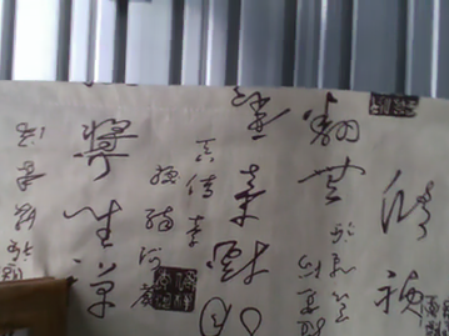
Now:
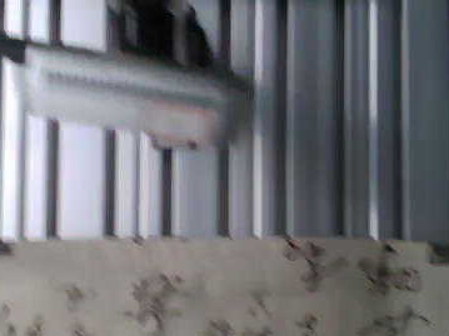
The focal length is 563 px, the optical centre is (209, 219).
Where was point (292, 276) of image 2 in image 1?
[238, 124]
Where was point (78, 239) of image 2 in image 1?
[30, 81]
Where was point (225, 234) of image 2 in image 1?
[177, 83]
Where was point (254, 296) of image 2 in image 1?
[200, 142]
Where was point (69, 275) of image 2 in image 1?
[21, 114]
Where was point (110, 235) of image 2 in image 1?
[63, 80]
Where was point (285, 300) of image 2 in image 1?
[230, 147]
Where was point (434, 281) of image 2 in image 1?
[373, 132]
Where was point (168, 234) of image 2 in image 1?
[120, 81]
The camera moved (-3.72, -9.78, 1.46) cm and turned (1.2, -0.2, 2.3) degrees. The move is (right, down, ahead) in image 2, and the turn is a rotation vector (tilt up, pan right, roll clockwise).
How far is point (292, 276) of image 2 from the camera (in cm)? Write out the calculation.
Match in image 1: (238, 124)
Lens distortion: small
Corrected for the turn = (238, 124) rotated by (-1.2, 0.2, -2.3) degrees = (236, 135)
Disparity in y = 135 - 276 = -141 px
Pixels from centre = 135 - 219 = -84 px
Depth = (focal length · move down - pixels from centre · move ahead) / disparity = (563 · (-9.78) - (-84) · 1.46) / (-141) = (-5506.14 - (-122.64)) / (-141) = -5383.5 / (-141) = 38.2 cm
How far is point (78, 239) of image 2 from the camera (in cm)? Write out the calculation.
Match in image 1: (30, 81)
Lens distortion: small
Corrected for the turn = (30, 81) rotated by (-1.2, 0.2, -2.3) degrees = (28, 101)
Disparity in y = 101 - 239 = -138 px
Pixels from centre = 101 - 219 = -118 px
Depth = (focal length · move down - pixels from centre · move ahead) / disparity = (563 · (-9.78) - (-118) · 1.46) / (-138) = (-5506.14 - (-172.28)) / (-138) = -5333.86 / (-138) = 38.7 cm
